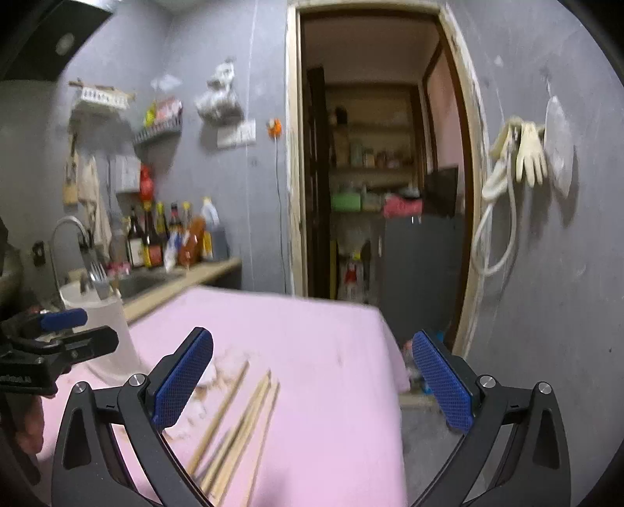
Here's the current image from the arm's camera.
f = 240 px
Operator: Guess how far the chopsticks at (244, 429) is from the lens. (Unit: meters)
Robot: Its depth is about 0.196m.
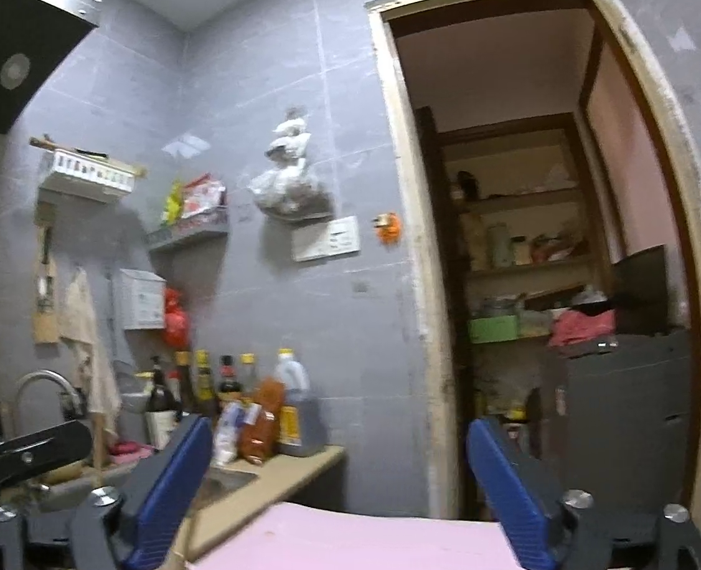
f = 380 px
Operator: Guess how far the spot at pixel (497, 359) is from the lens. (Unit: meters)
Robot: Its depth is about 1.929m.
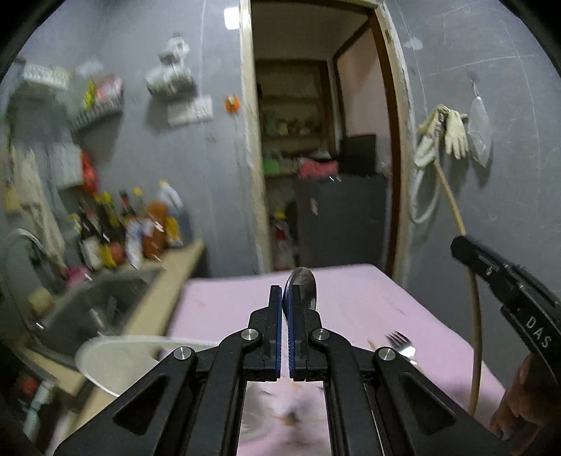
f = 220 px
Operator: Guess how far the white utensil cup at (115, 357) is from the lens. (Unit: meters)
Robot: Its depth is about 0.149m.
